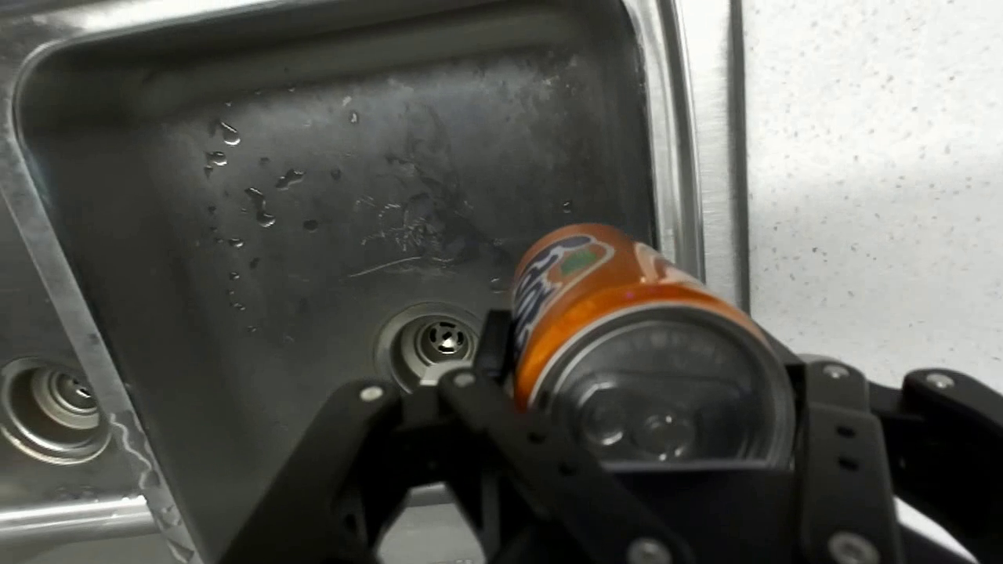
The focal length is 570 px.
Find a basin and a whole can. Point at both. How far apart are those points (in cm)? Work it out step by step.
Basin: at (298, 165), depth ≈ 45.2 cm
Whole can: at (649, 366), depth ≈ 13.0 cm
Difference in the image plane ≈ 22.5 cm
Depth difference = 45.2 − 13.0 = 32.2 cm
Total distance = √(difference in the image plane² + depth difference²) = √(22.5² + 32.2²) = 39.3 cm
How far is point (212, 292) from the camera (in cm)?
48.0
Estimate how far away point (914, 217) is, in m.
0.322
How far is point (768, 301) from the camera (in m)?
0.343
